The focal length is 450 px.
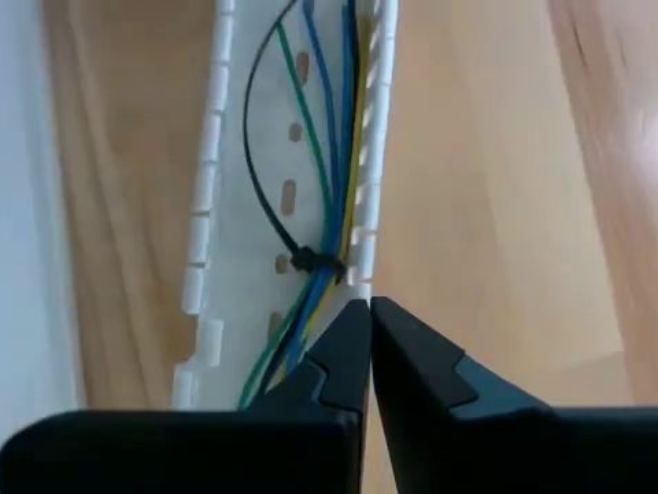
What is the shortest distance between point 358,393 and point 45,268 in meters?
0.141

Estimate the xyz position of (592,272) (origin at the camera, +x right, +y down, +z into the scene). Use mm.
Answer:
(109, 10, 179)

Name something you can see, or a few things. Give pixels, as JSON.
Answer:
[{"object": "black zip tie", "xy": [251, 163]}]

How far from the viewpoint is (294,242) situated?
0.159 meters

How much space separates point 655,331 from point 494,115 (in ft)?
0.373

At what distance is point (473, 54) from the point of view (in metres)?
0.175

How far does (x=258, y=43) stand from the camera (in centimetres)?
16.4

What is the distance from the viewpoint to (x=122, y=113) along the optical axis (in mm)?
160

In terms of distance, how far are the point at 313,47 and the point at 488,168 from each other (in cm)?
8.2

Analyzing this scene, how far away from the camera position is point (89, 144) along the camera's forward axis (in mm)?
159

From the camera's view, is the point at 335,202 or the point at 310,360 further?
the point at 335,202

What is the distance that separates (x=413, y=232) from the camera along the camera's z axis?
0.563ft

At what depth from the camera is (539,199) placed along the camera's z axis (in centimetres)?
17.7

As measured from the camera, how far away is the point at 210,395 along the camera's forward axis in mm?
156

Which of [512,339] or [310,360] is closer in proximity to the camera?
[310,360]

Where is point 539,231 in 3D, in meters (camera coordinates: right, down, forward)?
(0.085, -0.006, 0.177)

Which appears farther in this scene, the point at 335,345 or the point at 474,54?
the point at 474,54

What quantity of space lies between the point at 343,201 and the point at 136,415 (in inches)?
5.06
